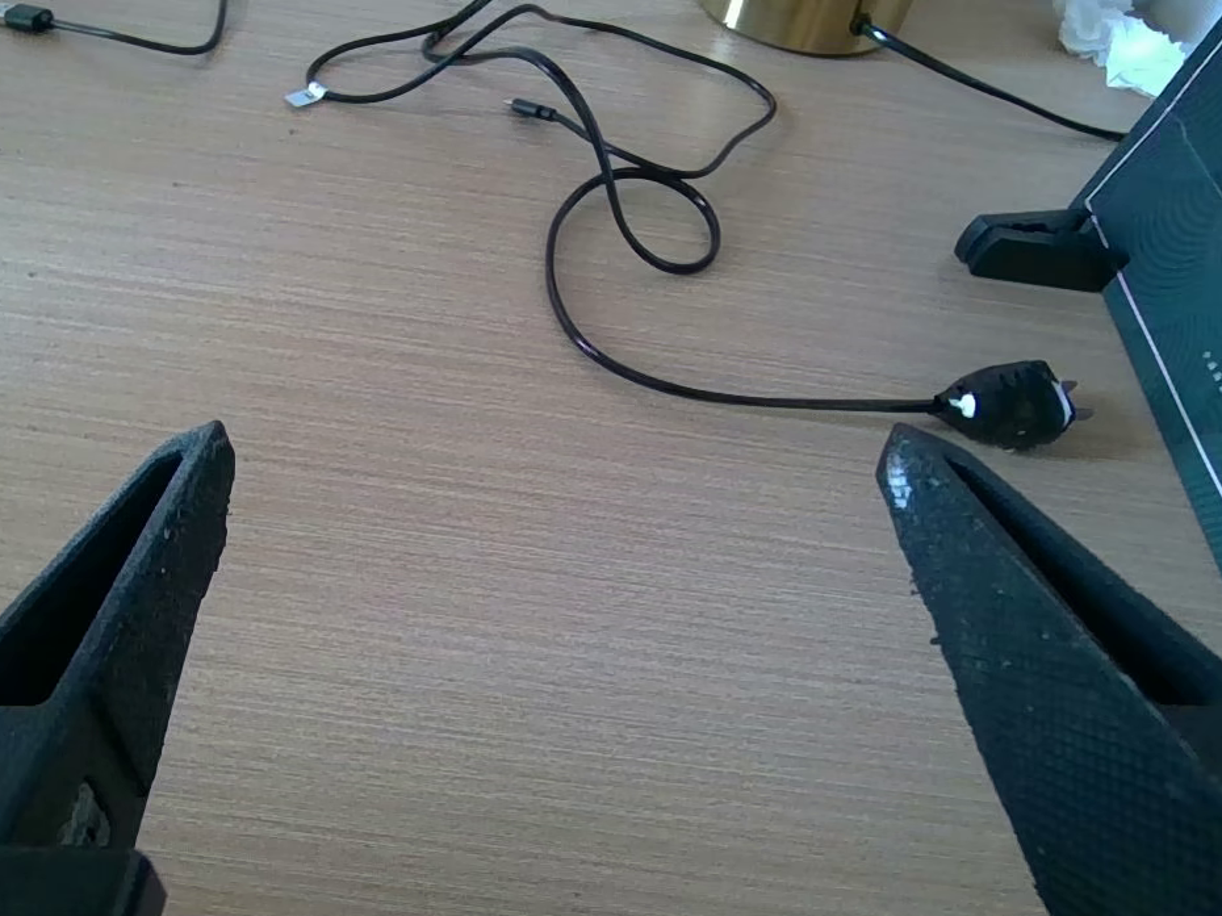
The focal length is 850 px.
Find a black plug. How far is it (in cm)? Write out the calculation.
Position in the image: (1004, 405)
Edges: (1004, 364), (1017, 448)
Apparent span = √((1017 − 1004)² + (448 − 364)²) = 85 px
Physical span ≈ 3.0 cm
Depth = focal length × physical span ÷ apparent span = 850 × 3.0 ÷ 85 = 30.0 cm
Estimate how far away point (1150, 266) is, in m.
0.332
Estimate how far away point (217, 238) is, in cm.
33.4
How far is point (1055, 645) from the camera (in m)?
0.082
